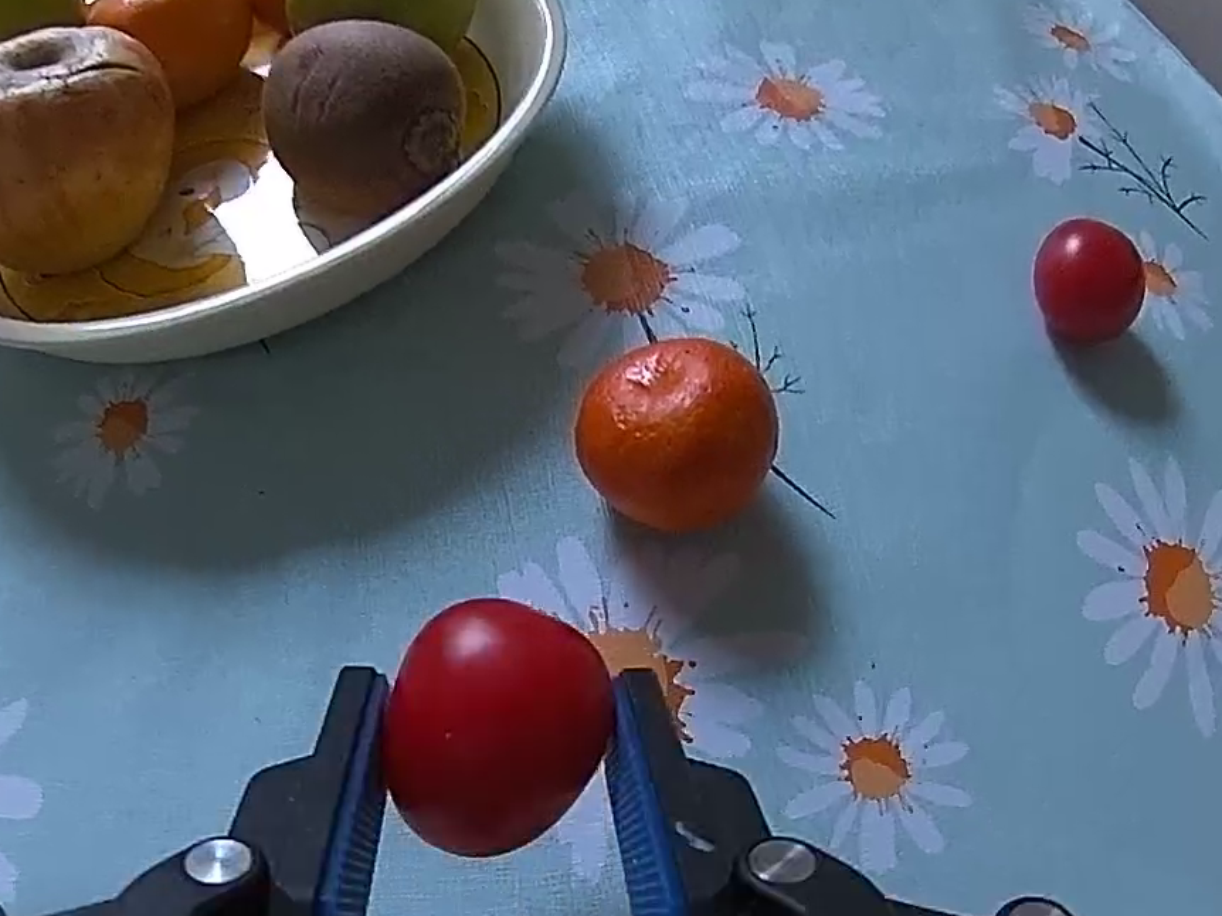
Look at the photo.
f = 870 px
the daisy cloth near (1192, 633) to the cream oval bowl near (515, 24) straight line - 24.1 centimetres
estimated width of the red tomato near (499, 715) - 2.9 centimetres
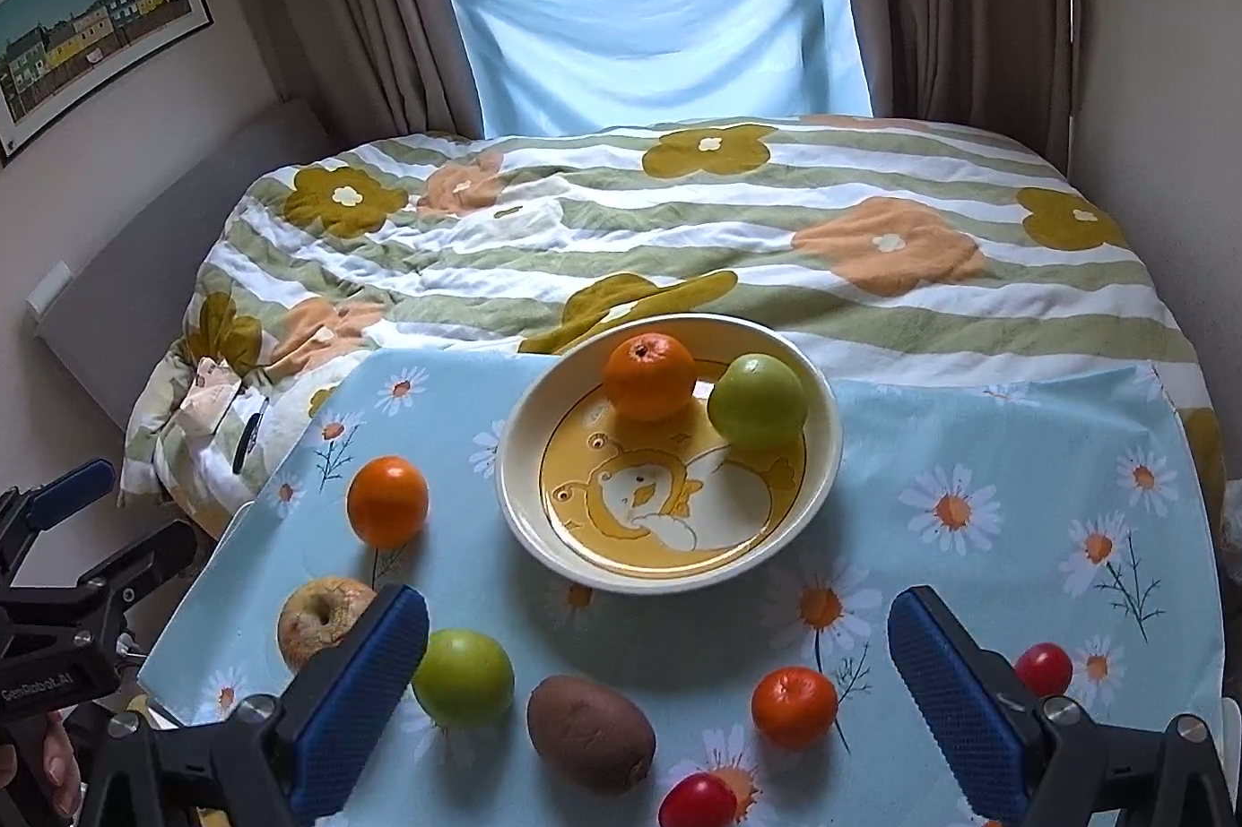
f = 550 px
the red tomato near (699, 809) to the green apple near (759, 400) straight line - 20.7 centimetres
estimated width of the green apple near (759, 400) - 5.3 centimetres
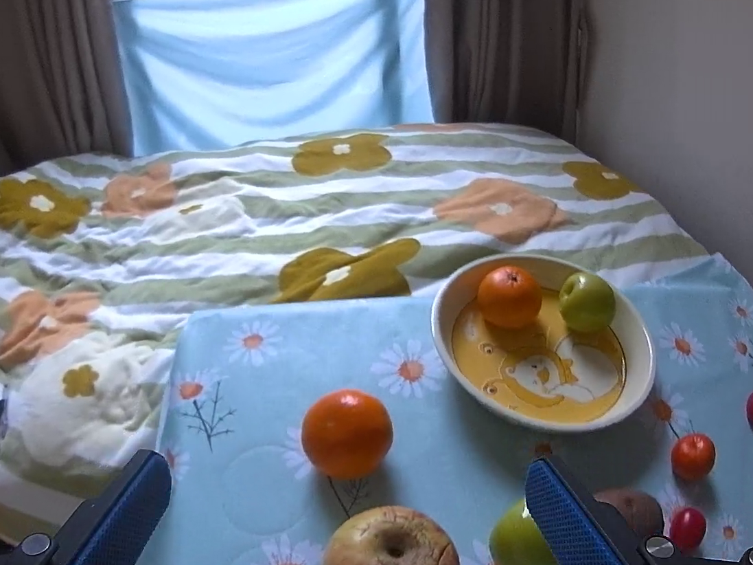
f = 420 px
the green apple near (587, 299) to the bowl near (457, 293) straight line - 11.8 centimetres
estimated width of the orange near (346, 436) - 5.9 centimetres
